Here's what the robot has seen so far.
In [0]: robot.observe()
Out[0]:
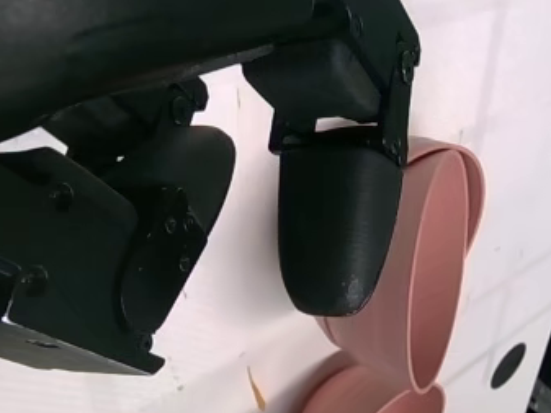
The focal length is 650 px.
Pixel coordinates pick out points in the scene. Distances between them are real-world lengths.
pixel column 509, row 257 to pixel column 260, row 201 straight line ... 312 mm
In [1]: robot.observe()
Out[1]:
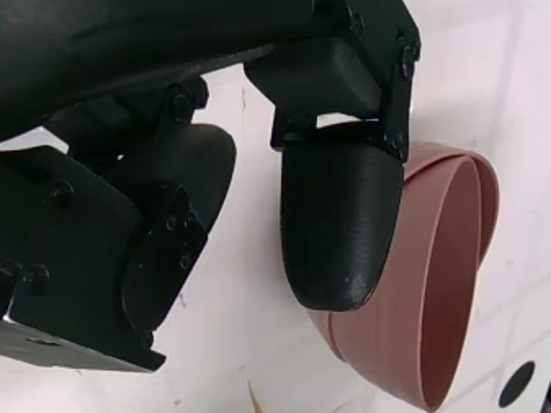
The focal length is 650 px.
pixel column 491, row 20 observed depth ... 358 mm
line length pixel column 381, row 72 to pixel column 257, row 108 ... 161 mm
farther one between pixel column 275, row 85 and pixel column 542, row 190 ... pixel column 542, row 190
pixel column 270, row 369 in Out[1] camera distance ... 386 mm
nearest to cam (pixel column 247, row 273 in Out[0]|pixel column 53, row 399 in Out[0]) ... pixel column 53, row 399 in Out[0]
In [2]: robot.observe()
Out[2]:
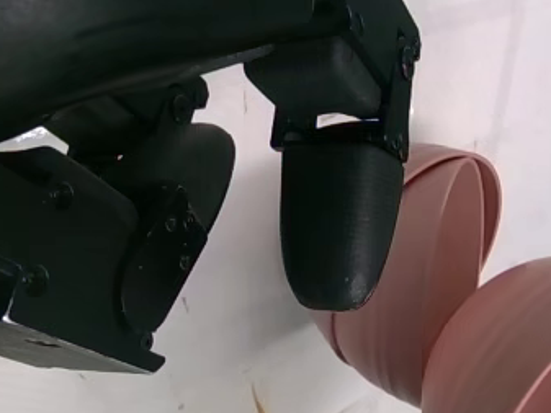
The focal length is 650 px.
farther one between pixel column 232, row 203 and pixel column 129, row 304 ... pixel column 232, row 203
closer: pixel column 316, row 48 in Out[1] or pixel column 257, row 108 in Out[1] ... pixel column 316, row 48 in Out[1]
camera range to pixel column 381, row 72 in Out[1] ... 130 mm
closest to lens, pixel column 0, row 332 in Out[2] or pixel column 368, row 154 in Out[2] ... pixel column 0, row 332 in Out[2]
